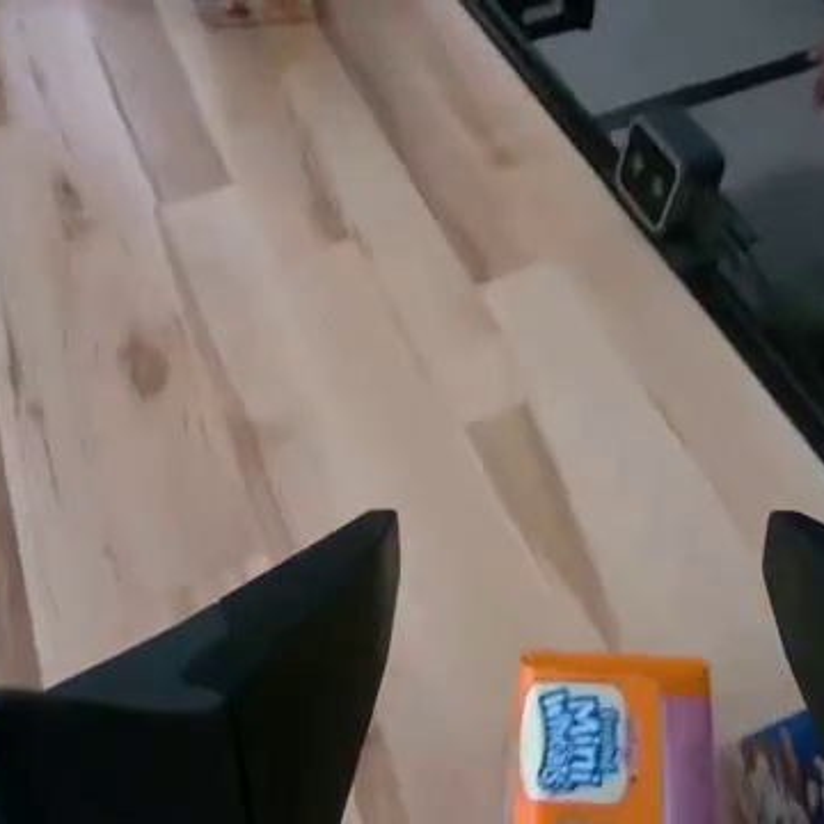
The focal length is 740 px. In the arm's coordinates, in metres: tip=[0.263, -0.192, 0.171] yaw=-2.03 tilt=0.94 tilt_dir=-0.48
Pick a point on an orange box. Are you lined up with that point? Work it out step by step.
Orange box: at (616, 738)
Spot straight below the gripper: (566, 662)
Error right in the picture ≈ 0.010 m
Error up in the picture ≈ -0.015 m
Picture right, in the arm's axes = (cos(yaw), sin(yaw)) = (cos(-2.03), sin(-2.03)) = (-0.443, -0.896)
Picture up, in the arm's axes = (-sin(yaw), cos(yaw)) = (0.896, -0.443)
Move = error right * picture right + error up * picture up = 0.010 * (-0.443, -0.896) + (-0.015) * (0.896, -0.443) = (-0.018, -0.002) m
Target = tip + move = (0.263, -0.192) + (-0.018, -0.002) = (0.245, -0.194) m
Distance to move = sqrt((-0.018)^2 + (-0.002)^2) = 0.018 m
Lined up (within 0.02 m)? 0.018 < 0.02, so yes
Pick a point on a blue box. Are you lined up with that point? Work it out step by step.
Blue box: at (795, 774)
Spot straight below the gripper: (566, 662)
Error right in the picture ≈ 0.067 m
Error up in the picture ≈ -0.014 m
Picture right, in the arm's axes = (cos(yaw), sin(yaw)) = (cos(-2.03), sin(-2.03)) = (-0.443, -0.896)
Picture up, in the arm's axes = (-sin(yaw), cos(yaw)) = (0.896, -0.443)
Move = error right * picture right + error up * picture up = 0.067 * (-0.443, -0.896) + (-0.014) * (0.896, -0.443) = (-0.042, -0.054) m
Target = tip + move = (0.263, -0.192) + (-0.042, -0.054) = (0.221, -0.246) m
Distance to move = sqrt((-0.042)^2 + (-0.054)^2) = 0.068 m
Lined up (within 0.02 m)? 0.068 >= 0.02, so no
